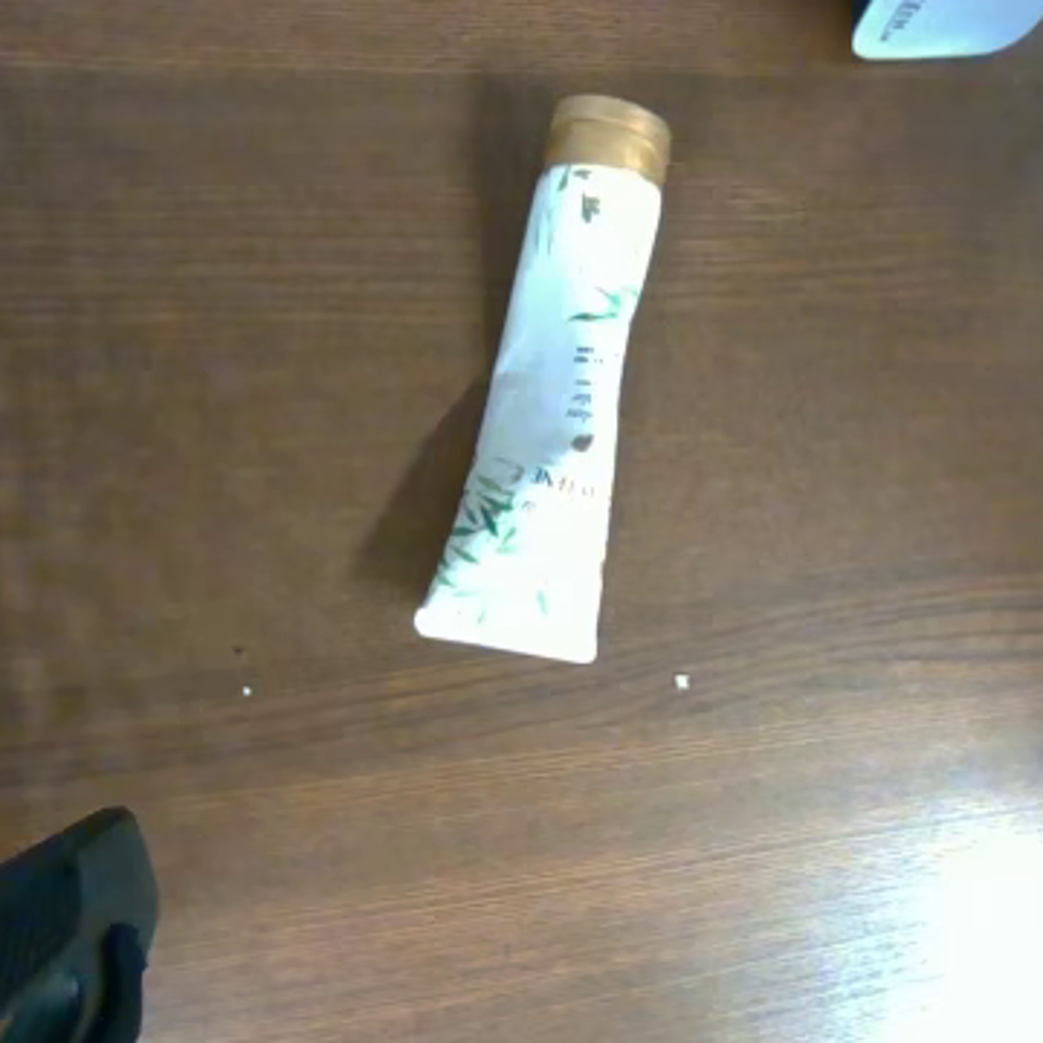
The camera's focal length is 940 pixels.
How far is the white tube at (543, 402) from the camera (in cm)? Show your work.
Actual size ~ 20.8 cm
Edge pixels: (503, 647), (594, 101)
Apparent size = sqrt((594 - 503)**2 + (647 - 101)**2) = 554 px
Depth = focal length * actual size / apparent size = 940 * 20.8 / 554 = 35.3 cm
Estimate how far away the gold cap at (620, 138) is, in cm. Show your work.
Actual size ~ 4.4 cm
Edge pixels: (552, 128), (666, 146)
Apparent size = sqrt((666 - 552)**2 + (146 - 128)**2) = 115 px
Depth = focal length * actual size / apparent size = 940 * 4.4 / 115 = 36.0 cm
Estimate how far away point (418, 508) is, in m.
0.38
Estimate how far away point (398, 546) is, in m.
0.37
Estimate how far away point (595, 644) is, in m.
0.38
